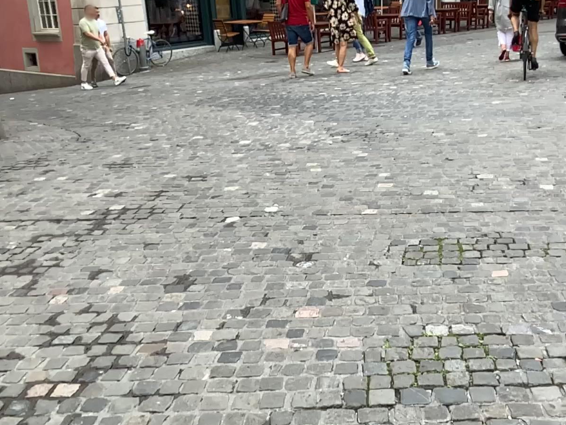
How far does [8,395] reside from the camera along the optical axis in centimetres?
296

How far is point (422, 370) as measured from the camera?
9.27 feet

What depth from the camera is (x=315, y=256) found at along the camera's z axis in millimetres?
4063

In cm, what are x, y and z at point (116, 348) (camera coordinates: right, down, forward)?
(-71, 58, 325)

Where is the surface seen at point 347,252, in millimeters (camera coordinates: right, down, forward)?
(349, 215, 4071)

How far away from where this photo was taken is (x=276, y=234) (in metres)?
4.45

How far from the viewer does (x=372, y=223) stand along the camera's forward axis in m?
4.48

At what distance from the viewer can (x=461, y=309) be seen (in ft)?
10.8

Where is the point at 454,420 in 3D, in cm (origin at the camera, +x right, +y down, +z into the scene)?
(57, 69, 250)

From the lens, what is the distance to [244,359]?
3.04m

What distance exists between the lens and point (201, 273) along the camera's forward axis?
397 cm

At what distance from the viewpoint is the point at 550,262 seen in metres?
3.68

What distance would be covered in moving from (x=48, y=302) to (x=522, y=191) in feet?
9.77
